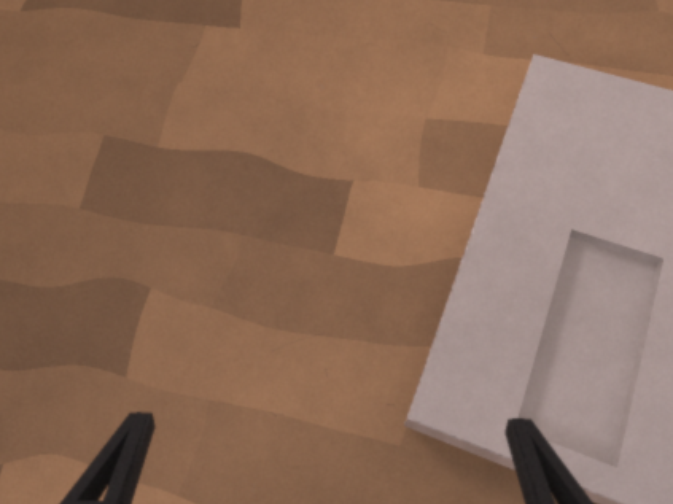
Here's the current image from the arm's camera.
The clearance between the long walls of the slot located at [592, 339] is 34 millimetres.
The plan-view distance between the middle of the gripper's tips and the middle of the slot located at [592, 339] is 98 millimetres.
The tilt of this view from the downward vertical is 23 degrees.
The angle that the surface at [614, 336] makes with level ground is 0 degrees.
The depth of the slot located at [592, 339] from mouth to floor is 6 millimetres.
